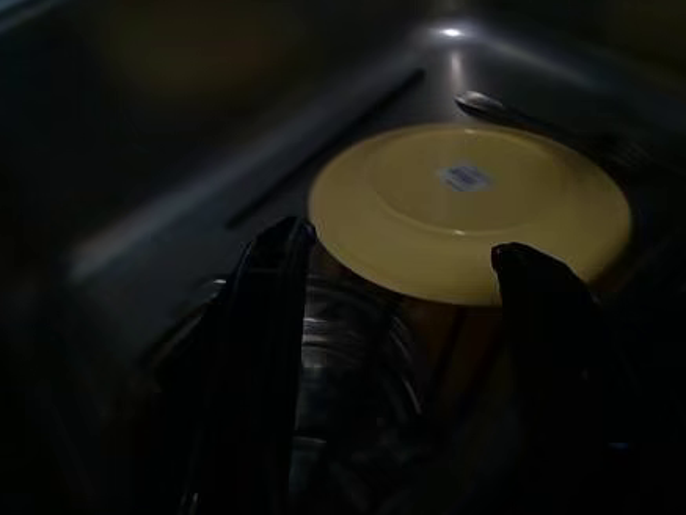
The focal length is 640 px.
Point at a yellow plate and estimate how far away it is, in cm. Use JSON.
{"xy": [470, 211], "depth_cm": 40.1}
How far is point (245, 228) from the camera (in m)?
0.465
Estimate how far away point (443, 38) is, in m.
0.546
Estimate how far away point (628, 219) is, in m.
0.390
